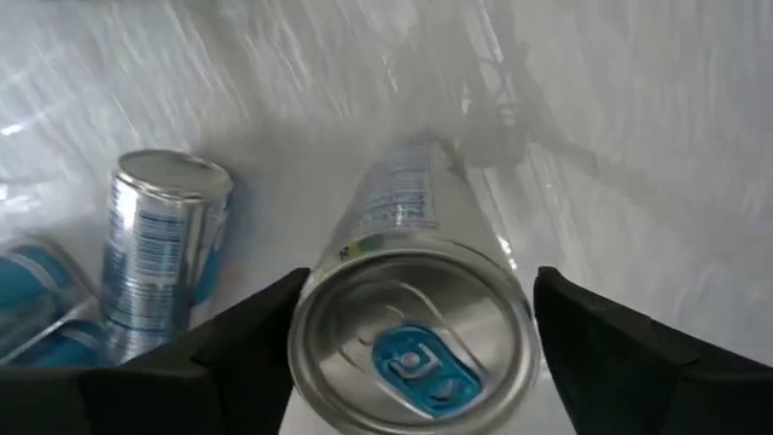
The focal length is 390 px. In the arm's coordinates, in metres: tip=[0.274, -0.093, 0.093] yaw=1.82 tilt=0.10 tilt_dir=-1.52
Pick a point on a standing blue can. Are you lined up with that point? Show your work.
Standing blue can: at (411, 290)
Where the gripper would land: (425, 288)
Offset right in the image ~ -0.003 m
Offset up in the image ~ 0.014 m
Image right, in the arm's axes = (cos(yaw), sin(yaw)) = (cos(1.82), sin(1.82)) = (-0.247, 0.969)
Image up, in the arm's axes = (-sin(yaw), cos(yaw)) = (-0.969, -0.247)
Move = offset right * image right + offset up * image up = -0.003 * (-0.247, 0.969) + 0.014 * (-0.969, -0.247) = (-0.013, -0.006) m
New position = tip + move = (0.274, -0.093) + (-0.013, -0.006) = (0.261, -0.099) m
Length of the move = sqrt((-0.013)**2 + (-0.006)**2) = 0.014 m
Lined up (within 0.02 m)? 0.014 < 0.02, so yes
